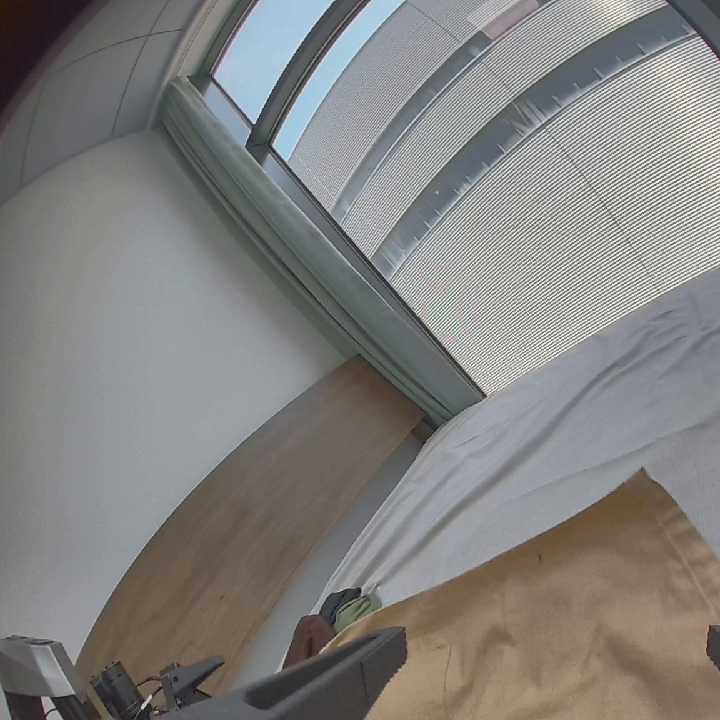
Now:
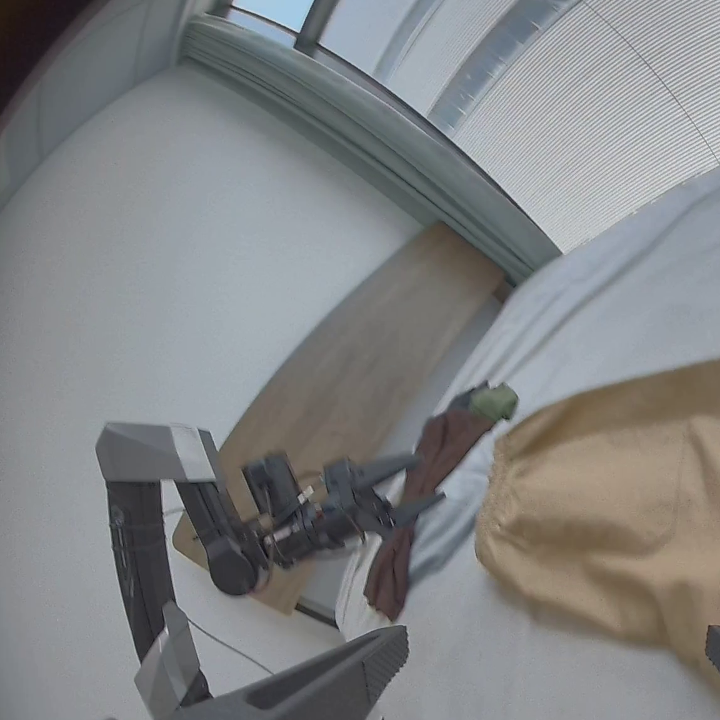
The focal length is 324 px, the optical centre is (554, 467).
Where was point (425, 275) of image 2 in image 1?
[336, 418]
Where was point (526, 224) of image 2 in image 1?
[445, 367]
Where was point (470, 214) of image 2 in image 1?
[388, 354]
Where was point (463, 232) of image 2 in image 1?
[382, 370]
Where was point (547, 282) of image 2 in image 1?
[456, 439]
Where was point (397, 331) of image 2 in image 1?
[297, 483]
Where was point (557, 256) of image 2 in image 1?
[476, 402]
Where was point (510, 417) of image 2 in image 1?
hidden
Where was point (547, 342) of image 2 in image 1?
[425, 547]
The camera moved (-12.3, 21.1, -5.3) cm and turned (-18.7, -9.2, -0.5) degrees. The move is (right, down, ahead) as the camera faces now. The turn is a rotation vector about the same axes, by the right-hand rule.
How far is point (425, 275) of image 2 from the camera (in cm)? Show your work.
Match in image 1: (336, 418)
Lens distortion: too large to triangulate
Estimated depth: about 107.7 cm
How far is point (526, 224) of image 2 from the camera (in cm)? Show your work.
Match in image 1: (445, 367)
Lens distortion: too large to triangulate
Estimated depth: about 109.5 cm
